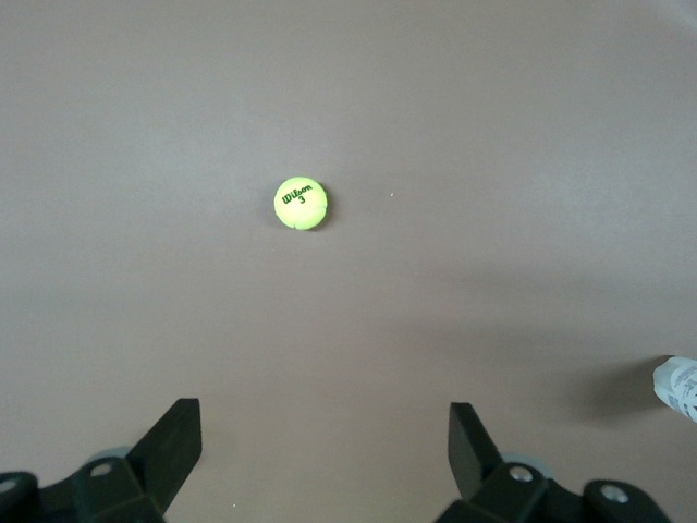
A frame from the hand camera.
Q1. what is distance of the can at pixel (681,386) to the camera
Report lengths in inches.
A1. approx. 21 in

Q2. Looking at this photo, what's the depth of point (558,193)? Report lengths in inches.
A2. approx. 23 in

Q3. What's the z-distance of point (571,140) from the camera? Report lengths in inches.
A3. approx. 22 in

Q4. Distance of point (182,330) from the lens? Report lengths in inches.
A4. approx. 25 in

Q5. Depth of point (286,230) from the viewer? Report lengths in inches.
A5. approx. 24 in

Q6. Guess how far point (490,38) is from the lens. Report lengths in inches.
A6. approx. 22 in

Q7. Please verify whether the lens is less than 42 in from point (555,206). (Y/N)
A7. Y

